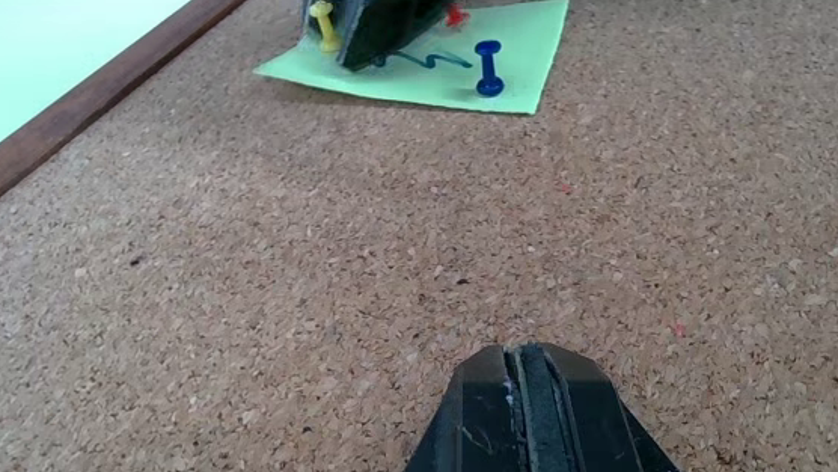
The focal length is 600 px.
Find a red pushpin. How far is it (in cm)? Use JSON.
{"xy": [457, 18], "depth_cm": 18.1}
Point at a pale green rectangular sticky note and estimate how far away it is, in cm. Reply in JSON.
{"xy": [424, 59], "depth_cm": 17.2}
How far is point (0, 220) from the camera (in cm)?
15.4
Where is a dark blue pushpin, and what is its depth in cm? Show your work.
Position in the image: (489, 68)
Opposite edges: (488, 41), (490, 96)
Apparent span = √((490 − 488)² + (96 − 41)²) = 55 px
Physical span ≈ 1.4 cm
Depth = focal length × physical span / apparent span = 600 × 1.4 / 55 = 15.3 cm
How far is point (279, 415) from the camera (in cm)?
11.0
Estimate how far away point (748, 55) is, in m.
0.158
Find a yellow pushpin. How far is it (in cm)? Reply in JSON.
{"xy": [326, 21], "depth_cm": 17.2}
